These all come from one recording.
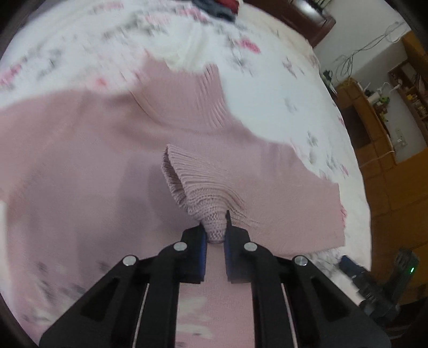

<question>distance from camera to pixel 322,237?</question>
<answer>Its depth is about 9.3in.</answer>
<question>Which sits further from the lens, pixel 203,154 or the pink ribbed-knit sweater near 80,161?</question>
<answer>pixel 203,154</answer>
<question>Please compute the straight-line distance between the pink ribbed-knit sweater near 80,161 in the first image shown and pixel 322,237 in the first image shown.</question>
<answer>I get 15.1in.</answer>
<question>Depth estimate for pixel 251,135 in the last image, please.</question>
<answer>About 10.0in.</answer>
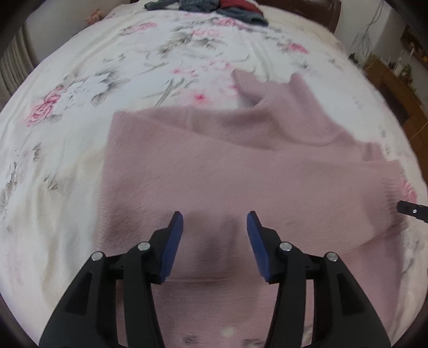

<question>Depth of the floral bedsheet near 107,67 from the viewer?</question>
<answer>Roughly 8.6in from the viewpoint.</answer>
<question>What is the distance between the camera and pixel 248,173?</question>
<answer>Depth: 6.3in.</answer>
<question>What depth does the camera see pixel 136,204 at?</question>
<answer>Approximately 4.9in.</answer>
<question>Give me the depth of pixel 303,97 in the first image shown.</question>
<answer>About 16.5in.</answer>
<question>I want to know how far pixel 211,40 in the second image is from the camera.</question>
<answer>Pixel 211,40 in the second image sits about 12.1in away.</answer>
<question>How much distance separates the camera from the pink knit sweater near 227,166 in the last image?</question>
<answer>Close to 6.3in.</answer>
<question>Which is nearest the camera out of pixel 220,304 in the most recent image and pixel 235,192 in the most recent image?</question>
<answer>The closer one is pixel 220,304 in the most recent image.</answer>
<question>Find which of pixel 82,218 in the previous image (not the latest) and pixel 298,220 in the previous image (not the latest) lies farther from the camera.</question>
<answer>The farther one is pixel 298,220 in the previous image (not the latest).</answer>
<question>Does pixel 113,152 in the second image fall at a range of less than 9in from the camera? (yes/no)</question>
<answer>yes</answer>
